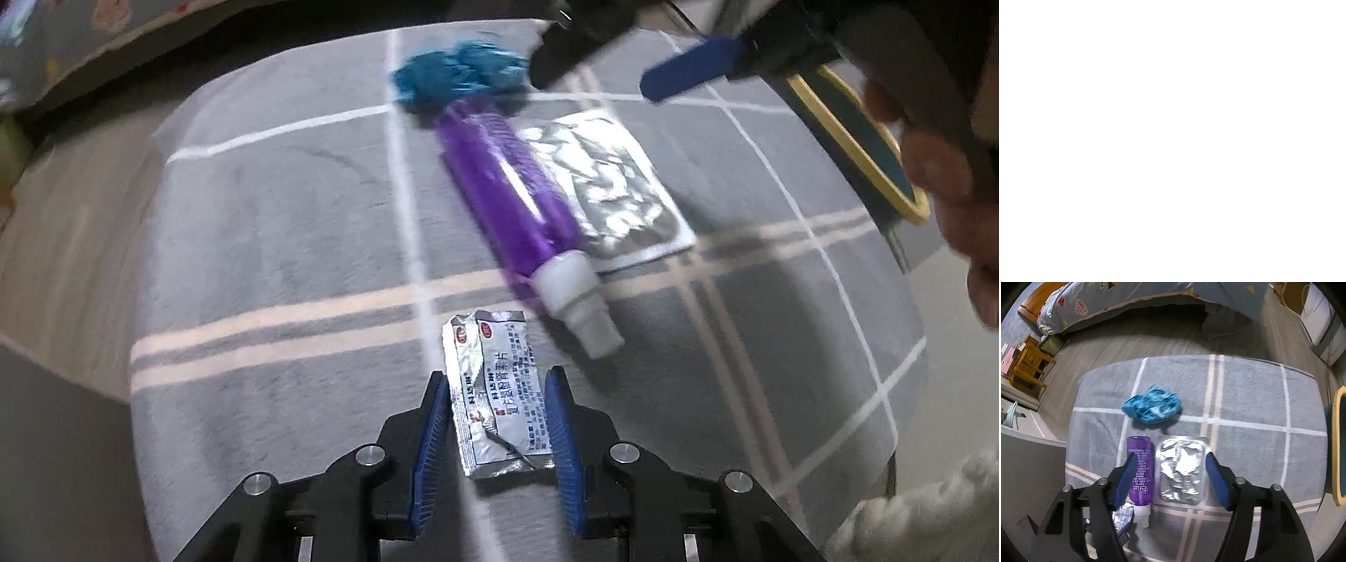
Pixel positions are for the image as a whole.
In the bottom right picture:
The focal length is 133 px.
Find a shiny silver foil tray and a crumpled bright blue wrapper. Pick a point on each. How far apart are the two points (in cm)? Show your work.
Shiny silver foil tray: pixel (1181, 472), depth ~ 15.3 cm
Crumpled bright blue wrapper: pixel (1152, 408), depth ~ 15.5 cm
Offset across the image ~ 8.4 cm
Depth offset = 15.5 - 15.3 = 0.2 cm
Total distance = sqrt(offset across the image**2 + depth offset**2) = sqrt(8.4**2 + 0.2**2) = 8.4 cm
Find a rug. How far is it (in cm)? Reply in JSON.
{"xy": [1248, 402], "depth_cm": 16.3}
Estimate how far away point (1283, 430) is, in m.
0.141
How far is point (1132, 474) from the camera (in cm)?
10.1
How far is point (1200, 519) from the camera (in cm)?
14.1
